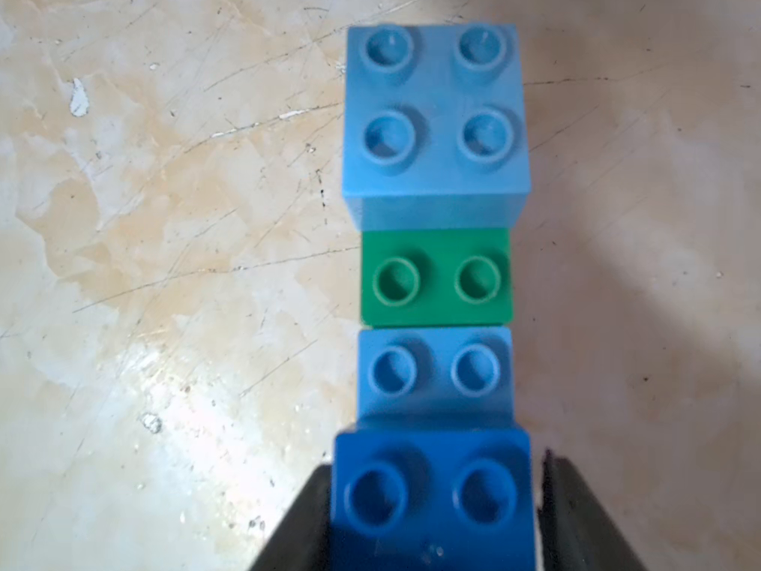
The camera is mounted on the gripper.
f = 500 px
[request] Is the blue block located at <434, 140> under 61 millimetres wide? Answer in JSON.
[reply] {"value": true}
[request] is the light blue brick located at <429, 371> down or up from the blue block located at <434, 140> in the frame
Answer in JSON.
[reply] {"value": "down"}
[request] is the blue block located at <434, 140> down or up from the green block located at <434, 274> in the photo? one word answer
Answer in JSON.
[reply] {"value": "up"}
